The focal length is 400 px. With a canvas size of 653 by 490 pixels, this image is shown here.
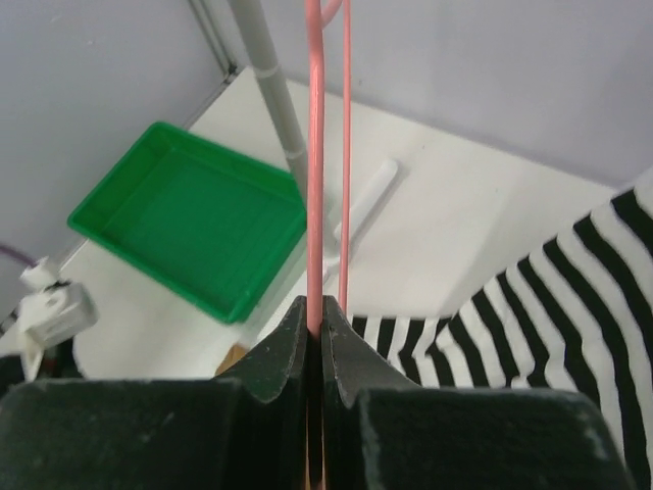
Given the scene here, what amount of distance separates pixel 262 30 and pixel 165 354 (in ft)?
1.585

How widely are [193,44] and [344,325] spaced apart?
86.7 centimetres

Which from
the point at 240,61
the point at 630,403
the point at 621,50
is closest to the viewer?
the point at 630,403

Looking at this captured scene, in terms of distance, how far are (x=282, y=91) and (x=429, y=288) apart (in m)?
0.357

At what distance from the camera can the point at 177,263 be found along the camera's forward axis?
655 mm

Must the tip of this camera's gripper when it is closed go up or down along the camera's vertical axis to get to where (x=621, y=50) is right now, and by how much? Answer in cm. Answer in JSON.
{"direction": "up", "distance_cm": 24.3}

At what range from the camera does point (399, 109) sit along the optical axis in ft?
2.367

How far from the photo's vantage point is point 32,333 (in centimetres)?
29.3

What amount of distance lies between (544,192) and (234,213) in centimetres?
49.6

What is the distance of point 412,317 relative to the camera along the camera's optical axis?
1.796 ft

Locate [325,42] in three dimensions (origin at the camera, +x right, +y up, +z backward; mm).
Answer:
(-1, 355, -685)

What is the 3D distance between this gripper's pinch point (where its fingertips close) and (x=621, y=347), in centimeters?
28.6

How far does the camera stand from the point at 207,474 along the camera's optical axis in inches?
1.14

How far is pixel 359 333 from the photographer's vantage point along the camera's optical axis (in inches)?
20.90

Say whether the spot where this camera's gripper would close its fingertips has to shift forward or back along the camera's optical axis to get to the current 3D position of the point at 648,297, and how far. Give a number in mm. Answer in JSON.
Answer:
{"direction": "forward", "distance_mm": 129}

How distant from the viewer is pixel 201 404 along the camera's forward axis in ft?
0.106

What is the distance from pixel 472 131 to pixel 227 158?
16.49 inches

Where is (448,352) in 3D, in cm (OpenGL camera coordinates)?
(14.3, -12.2, -46.9)

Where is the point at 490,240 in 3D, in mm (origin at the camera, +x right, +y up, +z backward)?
(240, 12, -585)

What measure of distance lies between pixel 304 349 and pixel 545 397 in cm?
6.6

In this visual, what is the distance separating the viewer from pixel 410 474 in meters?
0.029

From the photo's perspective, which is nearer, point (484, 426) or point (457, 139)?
point (484, 426)

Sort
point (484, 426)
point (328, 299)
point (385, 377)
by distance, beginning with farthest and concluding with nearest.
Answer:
point (328, 299) → point (385, 377) → point (484, 426)

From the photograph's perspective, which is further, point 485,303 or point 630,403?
point 485,303

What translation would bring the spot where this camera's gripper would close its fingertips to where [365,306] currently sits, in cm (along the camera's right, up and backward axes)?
(6.0, -6.3, -42.2)

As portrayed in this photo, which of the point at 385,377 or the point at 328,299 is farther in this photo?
the point at 328,299

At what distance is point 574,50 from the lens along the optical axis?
0.473 metres
